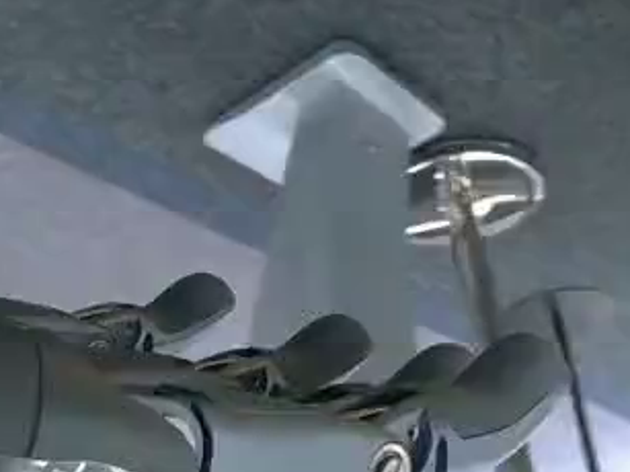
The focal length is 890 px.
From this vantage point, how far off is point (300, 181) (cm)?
approximately 133 cm

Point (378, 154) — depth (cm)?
approximately 141 cm

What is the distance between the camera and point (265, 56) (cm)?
approximately 134 cm

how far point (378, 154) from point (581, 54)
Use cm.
approximately 36 cm

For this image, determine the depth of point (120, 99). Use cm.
approximately 141 cm

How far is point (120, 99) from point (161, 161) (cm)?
approximately 17 cm

